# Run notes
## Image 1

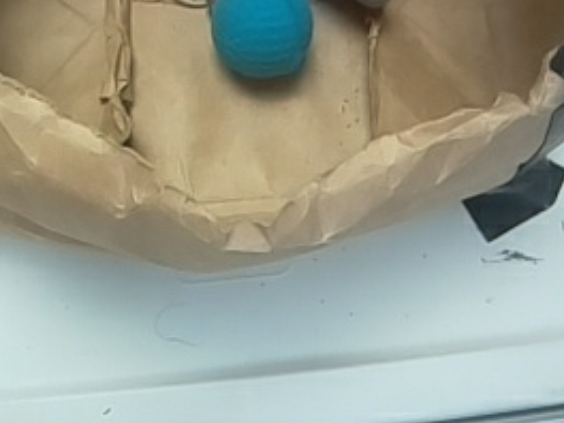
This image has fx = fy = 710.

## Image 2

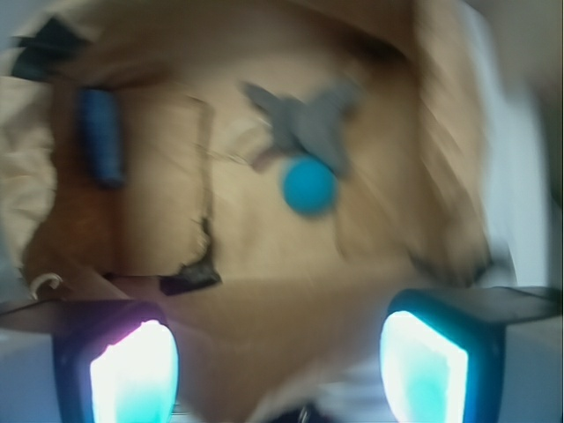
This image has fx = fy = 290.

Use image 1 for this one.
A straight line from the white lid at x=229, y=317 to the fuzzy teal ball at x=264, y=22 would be 12.1 cm long.
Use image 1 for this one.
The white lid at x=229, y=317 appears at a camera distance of 29.8 cm.
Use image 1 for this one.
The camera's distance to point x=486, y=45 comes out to 31.1 cm.
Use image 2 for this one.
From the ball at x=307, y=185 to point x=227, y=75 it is 11.0 cm.
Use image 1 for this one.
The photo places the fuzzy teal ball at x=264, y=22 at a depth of 28.1 cm.
